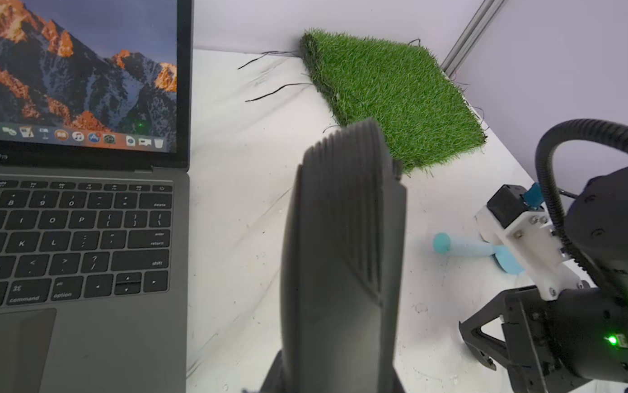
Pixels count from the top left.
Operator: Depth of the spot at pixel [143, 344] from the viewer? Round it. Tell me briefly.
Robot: Roughly 24 cm from the viewpoint.
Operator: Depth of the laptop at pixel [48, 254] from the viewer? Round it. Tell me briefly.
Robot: Roughly 25 cm from the viewpoint.
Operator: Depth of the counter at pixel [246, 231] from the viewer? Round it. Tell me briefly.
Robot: Roughly 32 cm from the viewpoint.
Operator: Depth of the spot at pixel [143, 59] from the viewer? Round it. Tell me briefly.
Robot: Roughly 27 cm from the viewpoint.
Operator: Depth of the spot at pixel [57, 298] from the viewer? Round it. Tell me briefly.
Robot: Roughly 24 cm from the viewpoint.
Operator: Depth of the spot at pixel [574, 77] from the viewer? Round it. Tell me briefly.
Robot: Roughly 55 cm from the viewpoint.
